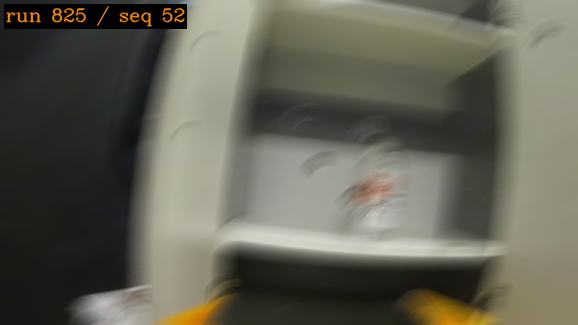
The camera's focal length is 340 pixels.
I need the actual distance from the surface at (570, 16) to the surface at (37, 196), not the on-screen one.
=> 113.5 centimetres
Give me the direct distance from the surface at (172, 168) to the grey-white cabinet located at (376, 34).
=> 49.4 centimetres
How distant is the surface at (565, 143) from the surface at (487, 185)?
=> 22.5 centimetres
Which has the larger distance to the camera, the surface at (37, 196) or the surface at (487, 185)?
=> The surface at (37, 196)
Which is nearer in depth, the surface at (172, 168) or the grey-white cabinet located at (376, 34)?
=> The surface at (172, 168)
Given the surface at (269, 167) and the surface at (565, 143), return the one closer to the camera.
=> The surface at (565, 143)
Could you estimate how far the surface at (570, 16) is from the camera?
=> 30.0 centimetres
